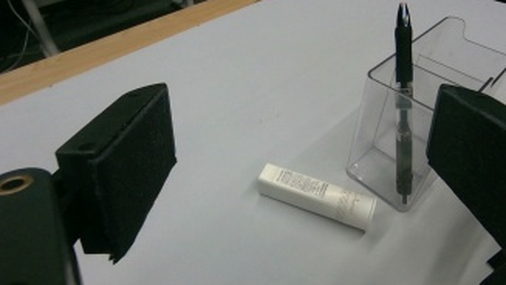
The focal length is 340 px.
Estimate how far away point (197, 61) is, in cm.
41.5
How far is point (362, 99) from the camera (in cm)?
22.9
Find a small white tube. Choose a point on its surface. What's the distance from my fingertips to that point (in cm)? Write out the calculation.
Where the fingertips would meet: at (307, 137), depth ~ 11.2 cm
Small white tube: at (300, 191), depth ~ 24.8 cm
Ahead = object depth - fingertip depth = 24.8 - 11.2 = 13.6 cm
Right of the fingertips ~ 0.8 cm
Down from the fingertips ~ 4.8 cm
Total distance = sqrt(ahead**2 + right**2 + down**2) = sqrt(13.6**2 + 0.8**2 + 4.8**2) = 14.4 cm
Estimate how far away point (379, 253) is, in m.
0.235
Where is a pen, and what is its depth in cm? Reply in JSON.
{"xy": [403, 22], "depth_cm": 22.7}
